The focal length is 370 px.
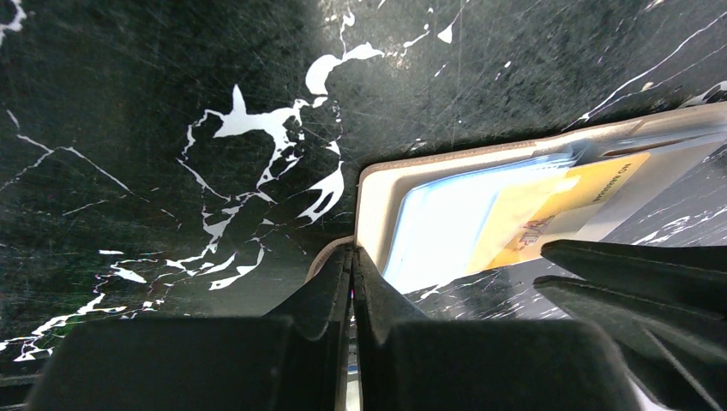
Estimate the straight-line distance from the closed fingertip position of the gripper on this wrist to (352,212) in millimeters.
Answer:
26

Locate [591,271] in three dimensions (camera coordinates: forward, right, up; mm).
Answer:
(166, 106, -28)

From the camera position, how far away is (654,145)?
0.442 feet

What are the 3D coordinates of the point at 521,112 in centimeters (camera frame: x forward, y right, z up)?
(11.0, 4.9, 2.9)

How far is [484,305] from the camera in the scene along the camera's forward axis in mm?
320

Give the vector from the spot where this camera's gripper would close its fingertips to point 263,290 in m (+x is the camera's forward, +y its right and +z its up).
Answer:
(0.013, -0.039, -0.018)

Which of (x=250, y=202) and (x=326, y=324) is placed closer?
(x=326, y=324)

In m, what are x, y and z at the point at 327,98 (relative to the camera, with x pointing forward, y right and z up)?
(0.085, -0.007, 0.025)

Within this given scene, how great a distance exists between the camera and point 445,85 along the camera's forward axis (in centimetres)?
9.2

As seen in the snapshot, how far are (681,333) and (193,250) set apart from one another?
17.2 cm

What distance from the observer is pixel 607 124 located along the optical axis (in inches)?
5.01

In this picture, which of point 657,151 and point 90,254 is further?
point 657,151

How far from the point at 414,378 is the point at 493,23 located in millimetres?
79

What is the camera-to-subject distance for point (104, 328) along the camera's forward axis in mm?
33

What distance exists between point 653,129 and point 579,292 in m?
0.073

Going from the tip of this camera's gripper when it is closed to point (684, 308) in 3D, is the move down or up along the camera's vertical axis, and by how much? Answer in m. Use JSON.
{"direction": "down", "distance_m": 0.018}

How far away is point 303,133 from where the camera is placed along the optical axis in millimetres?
92

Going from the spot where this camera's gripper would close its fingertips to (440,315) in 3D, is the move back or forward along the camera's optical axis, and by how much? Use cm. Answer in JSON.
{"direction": "forward", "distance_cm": 15.1}

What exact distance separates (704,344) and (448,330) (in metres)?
0.147

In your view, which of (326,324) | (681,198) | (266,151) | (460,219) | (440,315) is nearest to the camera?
(326,324)

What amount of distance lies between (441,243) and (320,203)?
0.208ft

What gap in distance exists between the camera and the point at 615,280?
157 millimetres

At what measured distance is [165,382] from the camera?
0.030 m

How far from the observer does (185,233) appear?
112 mm

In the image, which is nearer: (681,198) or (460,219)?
(460,219)

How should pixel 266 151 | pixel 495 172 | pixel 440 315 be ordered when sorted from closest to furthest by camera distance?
pixel 266 151 → pixel 495 172 → pixel 440 315

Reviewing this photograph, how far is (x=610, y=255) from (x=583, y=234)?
0.159 feet
